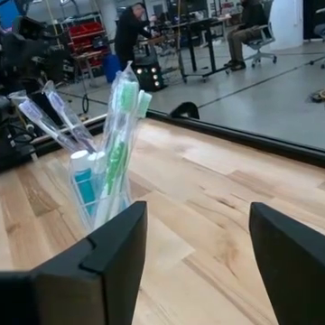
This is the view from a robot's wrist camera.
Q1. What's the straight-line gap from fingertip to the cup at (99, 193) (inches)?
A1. Roughly 9.9in

